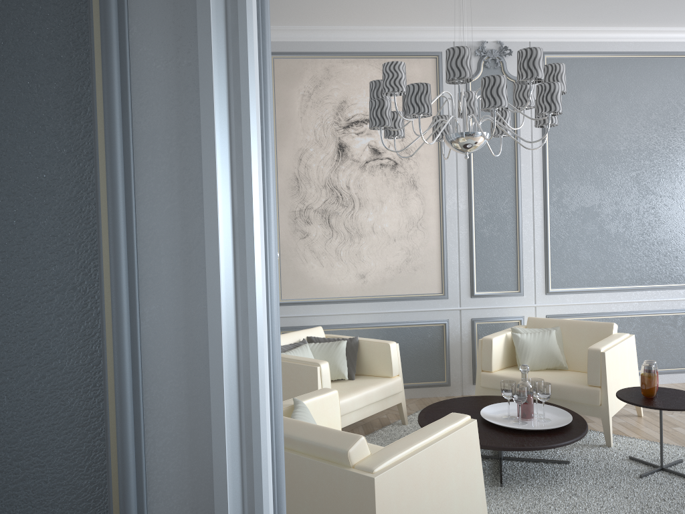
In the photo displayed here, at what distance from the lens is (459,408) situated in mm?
3392

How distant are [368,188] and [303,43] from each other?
1156 millimetres

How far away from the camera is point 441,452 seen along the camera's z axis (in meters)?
2.05

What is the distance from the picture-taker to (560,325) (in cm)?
407

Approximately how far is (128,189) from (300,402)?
1.89 metres

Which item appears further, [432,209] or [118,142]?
[432,209]

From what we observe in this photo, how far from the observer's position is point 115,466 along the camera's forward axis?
0.70 m

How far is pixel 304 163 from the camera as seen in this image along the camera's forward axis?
4340 millimetres

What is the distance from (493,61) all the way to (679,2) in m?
1.26

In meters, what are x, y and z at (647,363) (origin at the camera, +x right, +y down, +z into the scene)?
(1.58, 0.60, 3.07)

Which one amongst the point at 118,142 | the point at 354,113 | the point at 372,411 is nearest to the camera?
the point at 118,142

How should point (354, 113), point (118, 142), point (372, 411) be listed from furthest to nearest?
1. point (354, 113)
2. point (372, 411)
3. point (118, 142)

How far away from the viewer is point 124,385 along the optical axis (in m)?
0.69

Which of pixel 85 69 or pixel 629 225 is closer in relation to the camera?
pixel 85 69

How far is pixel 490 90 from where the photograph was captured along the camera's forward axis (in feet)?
8.44

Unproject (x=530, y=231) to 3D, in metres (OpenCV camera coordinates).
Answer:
(1.43, -0.11, 4.52)

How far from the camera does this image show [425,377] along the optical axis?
447cm

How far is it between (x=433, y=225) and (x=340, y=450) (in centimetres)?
281

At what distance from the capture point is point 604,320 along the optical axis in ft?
15.1

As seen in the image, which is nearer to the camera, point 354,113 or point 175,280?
point 175,280

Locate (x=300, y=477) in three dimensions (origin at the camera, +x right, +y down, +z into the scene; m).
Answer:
(-0.14, 0.76, 1.95)

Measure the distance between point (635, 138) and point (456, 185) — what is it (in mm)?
1459

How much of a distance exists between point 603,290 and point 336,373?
2261mm
